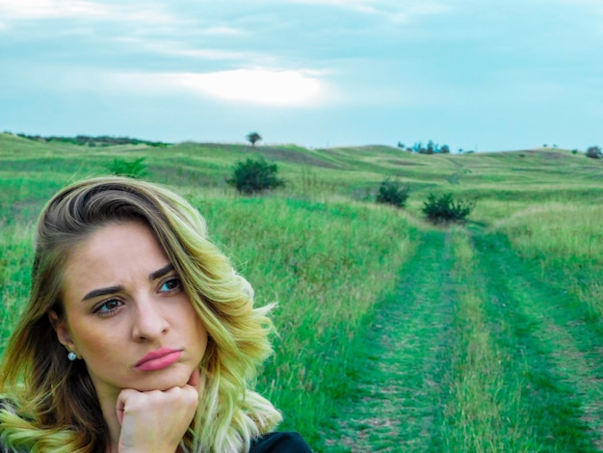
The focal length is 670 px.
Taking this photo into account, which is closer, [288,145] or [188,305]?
[188,305]

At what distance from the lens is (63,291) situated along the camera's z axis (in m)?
1.84

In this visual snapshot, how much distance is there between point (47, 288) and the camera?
188cm

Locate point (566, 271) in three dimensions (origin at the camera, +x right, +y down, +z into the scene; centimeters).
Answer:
(486, 82, 1220)

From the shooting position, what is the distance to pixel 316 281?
370 inches

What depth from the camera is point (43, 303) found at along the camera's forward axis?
190cm

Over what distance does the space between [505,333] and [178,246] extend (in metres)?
7.48

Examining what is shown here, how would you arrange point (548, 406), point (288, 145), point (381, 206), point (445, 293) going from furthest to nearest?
1. point (288, 145)
2. point (381, 206)
3. point (445, 293)
4. point (548, 406)

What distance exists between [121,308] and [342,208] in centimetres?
1851

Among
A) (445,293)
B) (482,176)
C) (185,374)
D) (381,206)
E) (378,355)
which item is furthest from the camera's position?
(482,176)

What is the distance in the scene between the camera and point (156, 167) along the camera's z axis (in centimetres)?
3684

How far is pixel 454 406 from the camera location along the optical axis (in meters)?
5.58

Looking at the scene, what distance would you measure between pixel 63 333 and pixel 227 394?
51 centimetres

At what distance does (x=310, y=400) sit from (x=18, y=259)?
486cm

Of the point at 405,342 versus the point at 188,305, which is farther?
the point at 405,342

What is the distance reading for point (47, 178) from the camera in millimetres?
23578

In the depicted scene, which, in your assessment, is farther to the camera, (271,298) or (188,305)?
(271,298)

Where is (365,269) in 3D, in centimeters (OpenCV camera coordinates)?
(113, 75, 1173)

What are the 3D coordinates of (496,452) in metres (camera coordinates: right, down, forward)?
(1.34, 1.55, 4.58)

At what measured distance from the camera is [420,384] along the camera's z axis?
6.61 m

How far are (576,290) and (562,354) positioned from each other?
3.14m

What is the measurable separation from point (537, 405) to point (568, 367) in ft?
4.98

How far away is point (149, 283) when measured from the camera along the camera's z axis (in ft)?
5.79
